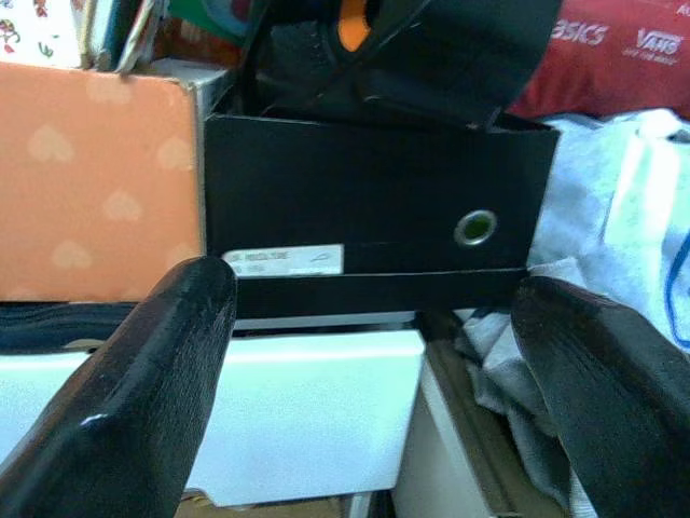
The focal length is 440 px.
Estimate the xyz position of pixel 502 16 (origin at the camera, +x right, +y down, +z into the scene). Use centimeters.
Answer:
(6.6, -10.3, 18.7)

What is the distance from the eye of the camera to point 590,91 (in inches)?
14.72

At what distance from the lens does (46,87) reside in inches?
8.23

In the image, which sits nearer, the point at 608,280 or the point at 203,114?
the point at 203,114

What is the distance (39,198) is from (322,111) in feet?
0.520

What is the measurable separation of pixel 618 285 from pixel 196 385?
0.324 meters

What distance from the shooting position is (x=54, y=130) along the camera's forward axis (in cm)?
21.7

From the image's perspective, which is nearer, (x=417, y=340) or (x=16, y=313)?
(x=16, y=313)

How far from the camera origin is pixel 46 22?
0.213m

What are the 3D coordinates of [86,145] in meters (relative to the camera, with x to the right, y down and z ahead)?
(-0.133, -0.057, 0.221)

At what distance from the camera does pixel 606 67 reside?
363mm

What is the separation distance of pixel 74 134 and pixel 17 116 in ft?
0.084

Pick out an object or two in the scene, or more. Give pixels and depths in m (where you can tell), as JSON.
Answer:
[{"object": "black box", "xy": [367, 205]}, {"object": "orange carton", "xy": [97, 182], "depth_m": 0.230}]

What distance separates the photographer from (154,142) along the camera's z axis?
0.226 metres

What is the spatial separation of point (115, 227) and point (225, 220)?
5.9cm

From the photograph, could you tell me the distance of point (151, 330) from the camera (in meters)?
0.066

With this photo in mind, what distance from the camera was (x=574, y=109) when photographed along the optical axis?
15.21 inches

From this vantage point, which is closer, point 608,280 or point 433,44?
point 433,44
